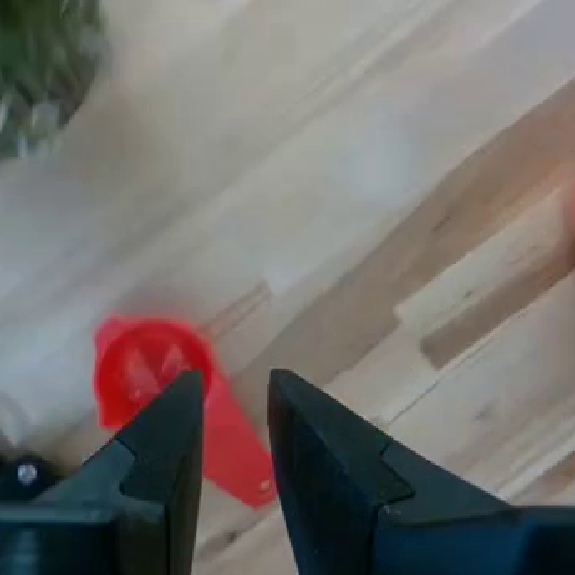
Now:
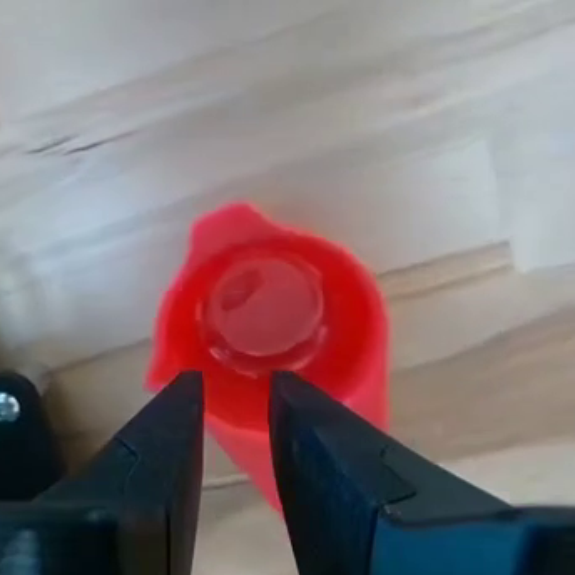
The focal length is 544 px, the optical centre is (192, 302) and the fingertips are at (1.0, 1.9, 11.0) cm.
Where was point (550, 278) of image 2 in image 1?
[292, 292]
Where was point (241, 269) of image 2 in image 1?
[126, 352]
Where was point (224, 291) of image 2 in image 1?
[122, 366]
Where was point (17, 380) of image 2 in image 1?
[30, 455]
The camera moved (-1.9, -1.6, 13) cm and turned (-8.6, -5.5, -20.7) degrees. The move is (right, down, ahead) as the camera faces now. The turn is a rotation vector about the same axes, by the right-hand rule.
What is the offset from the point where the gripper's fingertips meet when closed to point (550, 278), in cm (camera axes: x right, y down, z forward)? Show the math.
Match in image 1: (292, 292)
Lens distortion: small
With the camera's turn undone = (292, 292) rotated by (8.6, 5.5, 20.7) degrees = (359, 257)
Shift in x = 359 - 550 = -191 px
Pixels from centre = 359 - 192 = 167 px
Depth = (focal length · move right - pixels from centre · move ahead) / shift = (544 · (-1.9) - 167 · 13) / (-191) = (-1033.6 - 2171) / (-191) = -3204.6 / (-191) = 16.8 cm
Right of the camera = (x - centre x) · depth / focal length = (550 - 192) · 16.8 / 544 = 11.1 cm
Down from the camera = (y - centre y) · depth / focal length = (278 - 302) · 16.8 / 544 = -0.7 cm
From the fingertips = (right, down, depth) - fingertips = (11.1, -0.7, 16.8) - (1.0, 1.9, 11.0) = (10.1, -2.6, 5.8) cm
Would the fingertips close on that exact spot? no
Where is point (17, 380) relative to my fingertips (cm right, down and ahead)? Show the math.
Match in image 1: (30, 455)
Lens distortion: small
With the camera's turn undone = (30, 455) rotated by (8.6, 5.5, 20.7) degrees = (60, 315)
Shift in y = 315 - 380 = -65 px
Pixels from centre = 315 - 302 = 13 px
Depth = (focal length · move down - pixels from centre · move ahead) / shift = (544 · (-1.6) - 13 · 13) / (-65) = (-870.4 - 169) / (-65) = -1039.4 / (-65) = 16.0 cm
Right of the camera = (x - centre x) · depth / focal length = (17 - 192) · 16.0 / 544 = -5.1 cm
Down from the camera = (y - centre y) · depth / focal length = (380 - 302) · 16.0 / 544 = 2.3 cm
From the fingertips = (right, down, depth) - fingertips = (-5.1, 2.3, 16.0) - (1.0, 1.9, 11.0) = (-6.1, 0.4, 5.0) cm
Would the fingertips close on that exact spot? no
